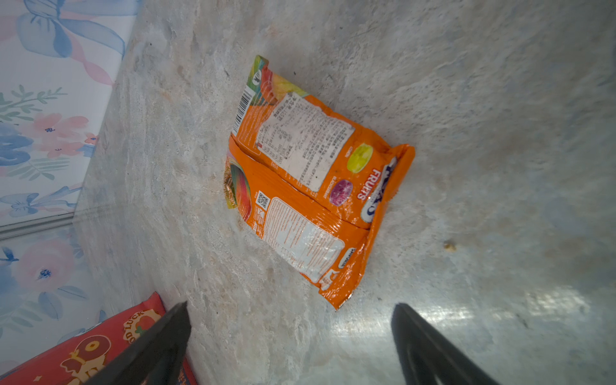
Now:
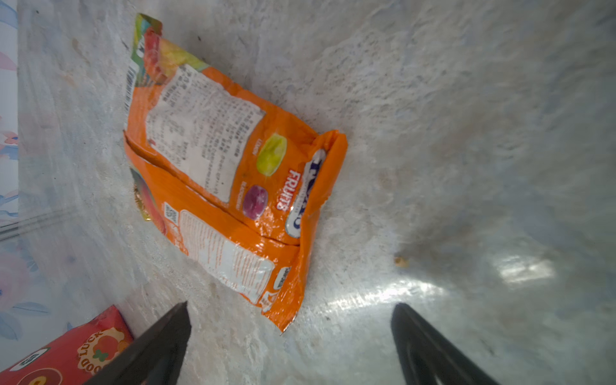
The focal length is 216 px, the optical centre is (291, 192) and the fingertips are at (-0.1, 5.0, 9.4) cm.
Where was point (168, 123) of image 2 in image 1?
[279, 131]
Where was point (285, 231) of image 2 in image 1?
[360, 216]
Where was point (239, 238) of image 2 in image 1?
[320, 220]
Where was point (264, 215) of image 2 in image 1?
[346, 202]
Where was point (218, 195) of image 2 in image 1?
[309, 186]
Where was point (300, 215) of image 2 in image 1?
[374, 204]
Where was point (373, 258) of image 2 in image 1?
[425, 245]
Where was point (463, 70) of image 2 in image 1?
[505, 108]
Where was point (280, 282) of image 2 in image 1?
[344, 261]
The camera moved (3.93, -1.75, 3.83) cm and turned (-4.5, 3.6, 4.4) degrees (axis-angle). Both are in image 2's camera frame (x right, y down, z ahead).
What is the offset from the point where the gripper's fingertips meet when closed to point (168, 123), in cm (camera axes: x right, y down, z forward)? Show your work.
Same point in image 1: (279, 131)
Lens distortion: small
Without the rotation = (279, 131) rotated by (4.5, -3.6, -4.4) degrees = (259, 113)
Disparity in x = 259 - 168 = 91 px
Pixels from centre = 259 - 291 = -32 px
Depth = (focal length * move right - pixels from centre * move ahead) / disparity = (216 * 3.93 - (-32) * 3.83) / 91 = (848.88 - (-122.56)) / 91 = 971.44 / 91 = 10.7 cm
Right of the camera: about -6.1 cm
Down from the camera: about -3.2 cm
Offset = (right, down, depth) - fingertips = (-6.1, -3.2, 10.7) - (-0.1, 5.0, 9.4) = (-6.0, -8.2, 1.3) cm
Between the fingers? no
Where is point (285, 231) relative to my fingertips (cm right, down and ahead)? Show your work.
Same point in image 1: (360, 216)
Lens distortion: small
Without the rotation = (360, 216) rotated by (4.5, -3.6, -4.4) degrees = (346, 194)
Disparity in x = 346 - 285 = 61 px
Pixels from centre = 346 - 291 = 55 px
Depth = (focal length * move right - pixels from centre * move ahead) / disparity = (216 * 3.93 - 55 * 3.83) / 61 = (848.88 - 210.65) / 61 = 638.23 / 61 = 10.5 cm
Right of the camera = (x - centre x) * depth / focal length = (285 - 291) * 10.5 / 216 = -0.3 cm
Down from the camera = (y - centre y) * depth / focal length = (231 - 192) * 10.5 / 216 = 1.9 cm
Offset = (right, down, depth) - fingertips = (-0.3, 1.9, 10.5) - (-0.1, 5.0, 9.4) = (-0.2, -3.1, 1.1) cm
Between the fingers? no
